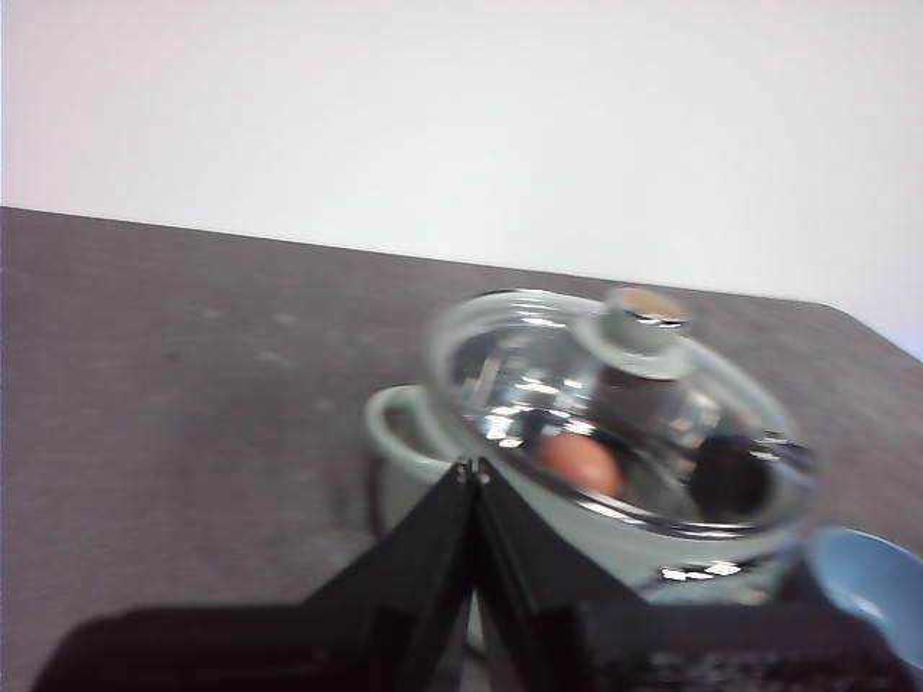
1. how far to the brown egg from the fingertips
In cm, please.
28.9 cm.
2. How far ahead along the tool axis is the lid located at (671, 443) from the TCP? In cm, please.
29.7 cm.
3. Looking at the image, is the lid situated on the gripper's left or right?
Right.
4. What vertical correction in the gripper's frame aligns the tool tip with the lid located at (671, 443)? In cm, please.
Down by 15.5 cm.
